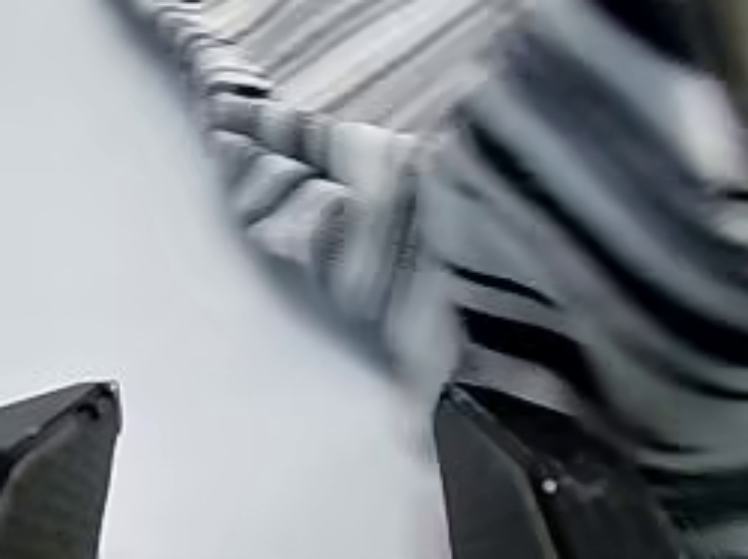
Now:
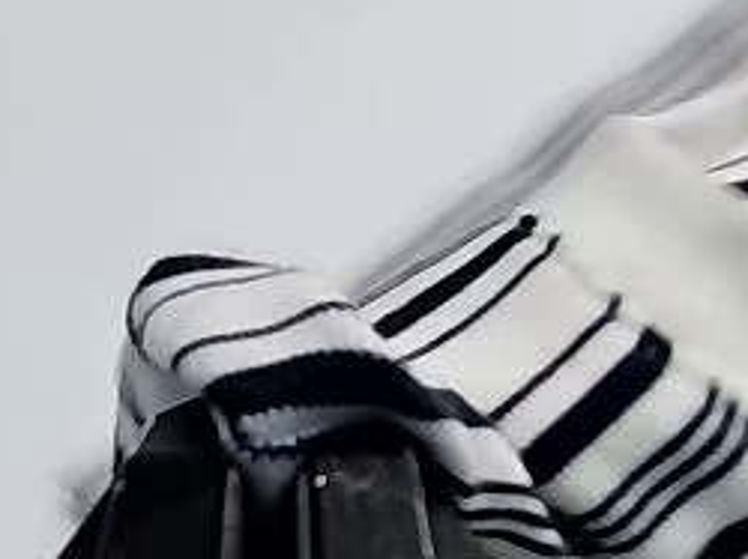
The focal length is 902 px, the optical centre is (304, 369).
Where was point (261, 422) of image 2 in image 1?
moved
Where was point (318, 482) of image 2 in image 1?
on the gripper
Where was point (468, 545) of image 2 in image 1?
on the gripper
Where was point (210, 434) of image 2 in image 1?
on the gripper
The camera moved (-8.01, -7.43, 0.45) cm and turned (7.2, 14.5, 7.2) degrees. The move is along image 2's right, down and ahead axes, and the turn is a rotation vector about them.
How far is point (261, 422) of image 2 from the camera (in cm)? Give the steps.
Match in image 1: it moved, so can't triangulate
Estimated depth ≈ 7.9 cm
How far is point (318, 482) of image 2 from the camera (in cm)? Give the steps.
Match in image 1: it moves with the camera, so can't triangulate
Estimated depth ≈ 7.3 cm
